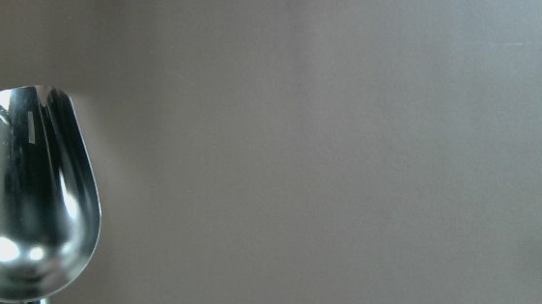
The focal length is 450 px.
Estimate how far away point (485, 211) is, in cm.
37.6
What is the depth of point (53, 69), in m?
0.338
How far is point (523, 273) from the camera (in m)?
0.378
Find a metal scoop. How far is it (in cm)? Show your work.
Position in the image: (25, 213)
Endpoints: (14, 301), (43, 86)
Span in the image = √((43 - 14)² + (301 - 86)²) = 217 px
True span ≈ 14.7 cm
Distance from the camera = focal length · true span / span in the image = 450 · 14.7 / 217 = 30.5 cm
